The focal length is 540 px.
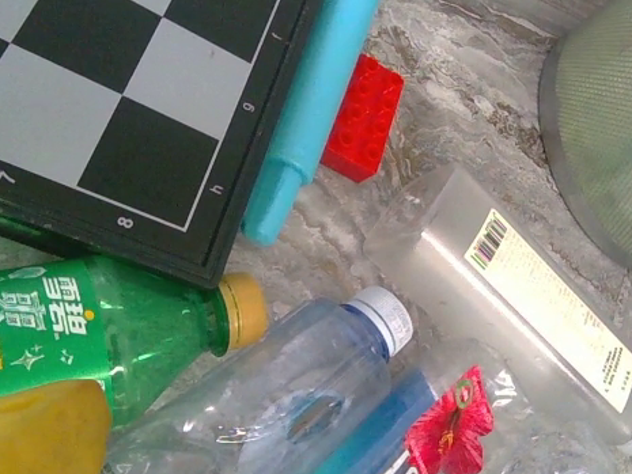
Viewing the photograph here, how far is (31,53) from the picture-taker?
19.5cm

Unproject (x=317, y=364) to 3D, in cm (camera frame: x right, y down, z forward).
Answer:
(0.1, 4.9, 21.1)

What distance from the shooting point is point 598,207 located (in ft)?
1.119

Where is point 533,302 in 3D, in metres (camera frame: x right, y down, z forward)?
(0.106, 0.032, 0.254)

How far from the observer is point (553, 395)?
0.868 ft

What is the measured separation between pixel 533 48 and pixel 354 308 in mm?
270

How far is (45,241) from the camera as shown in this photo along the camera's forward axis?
0.712 ft

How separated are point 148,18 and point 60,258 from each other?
0.339ft

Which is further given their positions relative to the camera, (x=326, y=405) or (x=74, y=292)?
(x=326, y=405)

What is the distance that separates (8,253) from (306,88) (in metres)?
0.143

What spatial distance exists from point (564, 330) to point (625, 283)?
0.155 m

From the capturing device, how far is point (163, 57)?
8.48 inches

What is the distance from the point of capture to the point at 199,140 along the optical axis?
0.215m

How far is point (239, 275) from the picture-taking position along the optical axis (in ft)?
0.719

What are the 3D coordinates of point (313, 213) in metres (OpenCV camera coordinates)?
(-0.001, -0.012, 0.278)

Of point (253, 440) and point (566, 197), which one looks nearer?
point (253, 440)

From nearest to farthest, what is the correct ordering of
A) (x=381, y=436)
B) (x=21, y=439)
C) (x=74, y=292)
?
(x=21, y=439) → (x=74, y=292) → (x=381, y=436)

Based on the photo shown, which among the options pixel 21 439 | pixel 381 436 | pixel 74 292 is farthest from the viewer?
pixel 381 436

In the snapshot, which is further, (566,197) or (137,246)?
(566,197)

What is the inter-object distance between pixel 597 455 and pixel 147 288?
0.729 ft

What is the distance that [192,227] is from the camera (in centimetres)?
20.8

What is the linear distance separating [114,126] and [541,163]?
28.2 cm

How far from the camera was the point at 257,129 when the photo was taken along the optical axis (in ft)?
0.742
